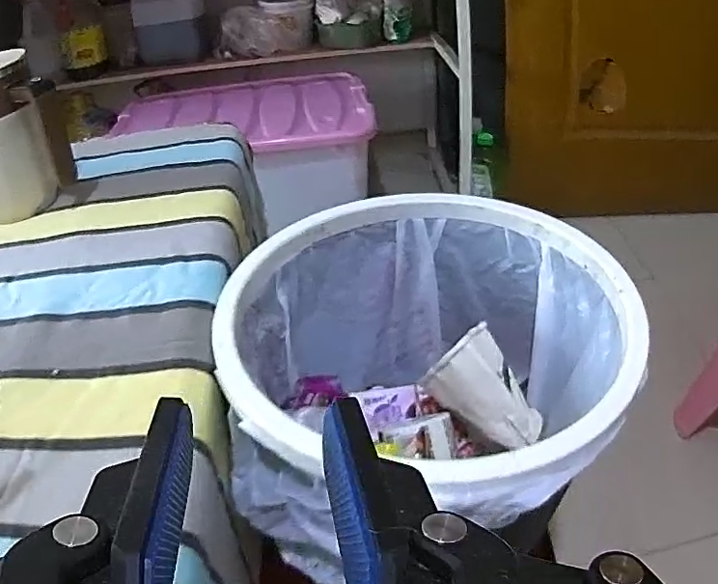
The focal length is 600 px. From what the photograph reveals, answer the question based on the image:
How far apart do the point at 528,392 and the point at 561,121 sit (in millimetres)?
996

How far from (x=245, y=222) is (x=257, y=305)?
134 mm

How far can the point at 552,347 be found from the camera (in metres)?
0.388

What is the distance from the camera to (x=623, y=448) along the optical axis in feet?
2.784

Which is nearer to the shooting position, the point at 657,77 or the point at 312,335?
the point at 312,335

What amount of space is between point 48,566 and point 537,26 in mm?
1265

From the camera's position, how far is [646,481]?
0.795m

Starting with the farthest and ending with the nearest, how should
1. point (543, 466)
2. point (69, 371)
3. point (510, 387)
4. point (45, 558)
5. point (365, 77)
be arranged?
point (365, 77) > point (510, 387) > point (69, 371) > point (543, 466) > point (45, 558)

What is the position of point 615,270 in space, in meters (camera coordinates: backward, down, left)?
(-0.338, -0.011, -0.157)

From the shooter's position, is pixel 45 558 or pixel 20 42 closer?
pixel 45 558

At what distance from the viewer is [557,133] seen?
1.248m

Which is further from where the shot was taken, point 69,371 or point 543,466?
point 69,371

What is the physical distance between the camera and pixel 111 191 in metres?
0.474

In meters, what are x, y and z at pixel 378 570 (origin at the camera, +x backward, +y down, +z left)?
(-0.080, 0.040, -0.004)

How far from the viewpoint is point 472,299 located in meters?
0.447

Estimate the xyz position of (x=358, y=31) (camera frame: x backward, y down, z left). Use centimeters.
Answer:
(-122.6, -57.2, -1.4)

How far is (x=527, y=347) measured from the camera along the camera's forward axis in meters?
0.429

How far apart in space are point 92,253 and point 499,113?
1080 millimetres

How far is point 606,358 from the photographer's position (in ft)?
1.063

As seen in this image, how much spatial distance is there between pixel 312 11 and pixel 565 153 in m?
0.658

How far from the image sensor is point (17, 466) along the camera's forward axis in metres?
0.244

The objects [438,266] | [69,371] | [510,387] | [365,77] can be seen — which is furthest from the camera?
[365,77]

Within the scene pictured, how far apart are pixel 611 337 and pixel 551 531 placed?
53.2 centimetres
